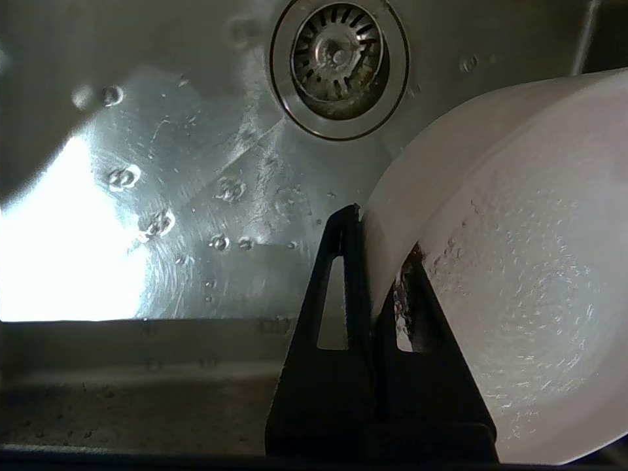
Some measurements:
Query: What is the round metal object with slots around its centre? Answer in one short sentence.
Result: It is a strainer in the sink's drain.
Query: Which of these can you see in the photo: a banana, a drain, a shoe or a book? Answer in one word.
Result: Drain
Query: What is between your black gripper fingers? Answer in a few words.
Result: The rim of a pale bowl
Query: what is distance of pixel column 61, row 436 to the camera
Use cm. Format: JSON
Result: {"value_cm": 28.9}
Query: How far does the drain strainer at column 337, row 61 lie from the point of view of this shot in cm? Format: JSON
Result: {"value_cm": 34.0}
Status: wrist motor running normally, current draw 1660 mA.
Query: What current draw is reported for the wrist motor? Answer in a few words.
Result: 1660 mA
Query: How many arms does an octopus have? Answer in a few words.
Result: Eight arms
